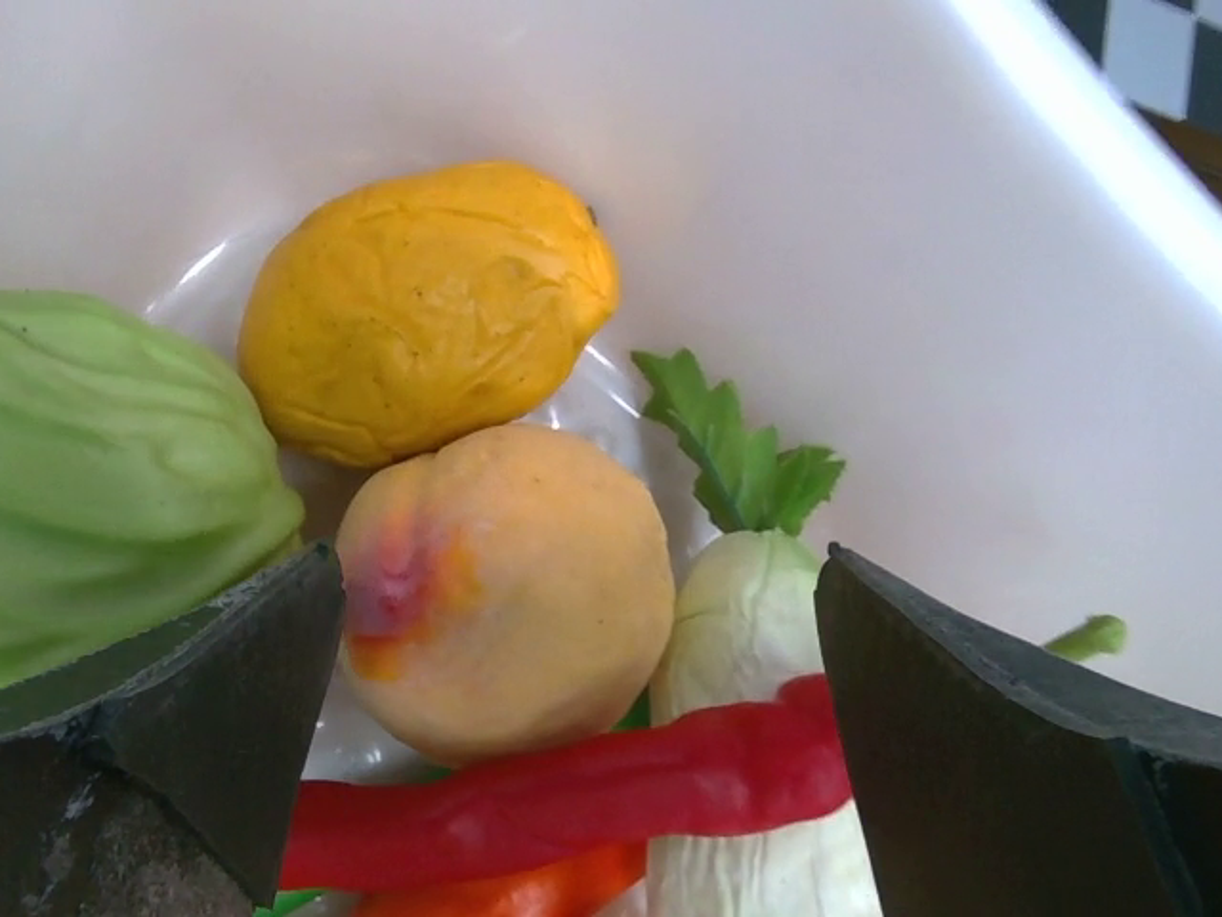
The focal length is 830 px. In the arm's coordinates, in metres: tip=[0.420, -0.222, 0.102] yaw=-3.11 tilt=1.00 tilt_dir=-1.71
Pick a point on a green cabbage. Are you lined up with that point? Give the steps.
Green cabbage: at (23, 488)
Going straight down, the gripper lands at: (566, 561)
Gap right in the image: about -0.085 m
Gap up in the image: about 0.010 m
Image right, in the arm's axes = (cos(yaw), sin(yaw)) = (cos(-3.11), sin(-3.11)) = (-1.000, -0.032)
Image up, in the arm's axes = (-sin(yaw), cos(yaw)) = (0.032, -1.000)
Move = gap right * image right + gap up * image up = -0.085 * (-1.000, -0.032) + 0.010 * (0.032, -1.000) = (0.085, -0.007) m
Target = tip + move = (0.420, -0.222) + (0.085, -0.007) = (0.505, -0.229) m
Distance to move = sqrt(0.085^2 + (-0.007)^2) = 0.085 m
Lined up (within 0.02 m)? 0.085 >= 0.02, so no
